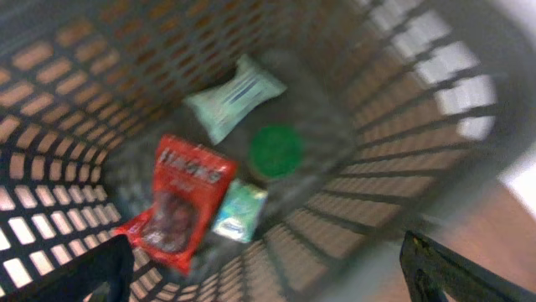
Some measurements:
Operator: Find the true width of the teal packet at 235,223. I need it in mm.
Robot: 52
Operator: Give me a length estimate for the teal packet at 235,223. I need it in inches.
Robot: 3.0
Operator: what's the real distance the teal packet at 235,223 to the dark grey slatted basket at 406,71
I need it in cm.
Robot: 27.7
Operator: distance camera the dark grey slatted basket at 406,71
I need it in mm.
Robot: 282
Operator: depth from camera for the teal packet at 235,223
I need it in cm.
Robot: 37.2
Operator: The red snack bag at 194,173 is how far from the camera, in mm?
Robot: 381
